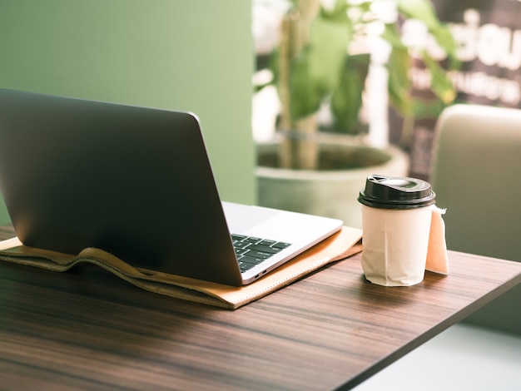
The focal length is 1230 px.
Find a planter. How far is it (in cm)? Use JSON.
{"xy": [326, 180], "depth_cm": 255.1}
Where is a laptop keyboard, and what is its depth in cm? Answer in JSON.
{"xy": [255, 249], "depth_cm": 146.8}
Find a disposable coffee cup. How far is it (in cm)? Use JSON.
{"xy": [395, 229], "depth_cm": 139.6}
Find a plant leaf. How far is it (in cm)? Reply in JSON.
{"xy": [317, 66], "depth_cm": 255.6}
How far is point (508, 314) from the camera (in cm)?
180.7
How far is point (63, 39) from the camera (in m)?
1.753
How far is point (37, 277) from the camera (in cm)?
145.4
